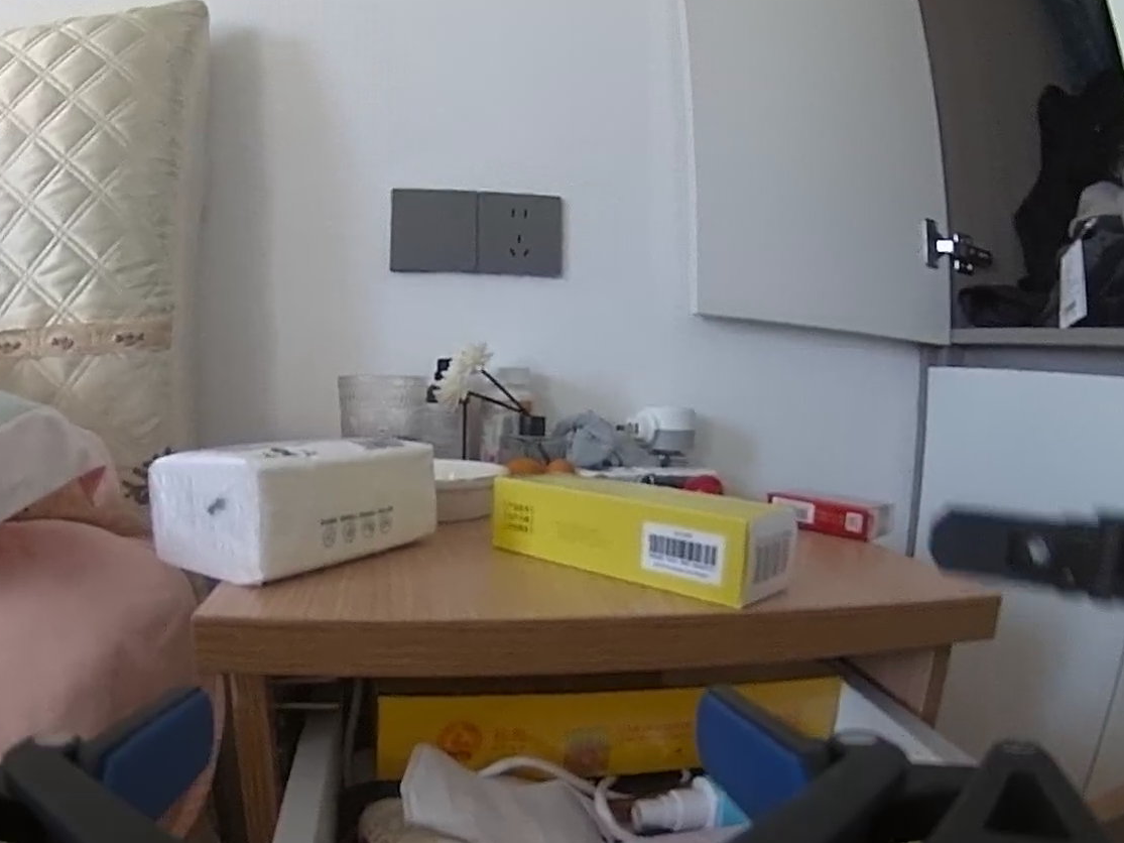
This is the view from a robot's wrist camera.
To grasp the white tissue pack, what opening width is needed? 6.2 centimeters
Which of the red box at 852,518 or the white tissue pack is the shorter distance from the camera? The white tissue pack
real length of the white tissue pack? 15.8 centimeters
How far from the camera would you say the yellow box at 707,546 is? 32.0 centimeters
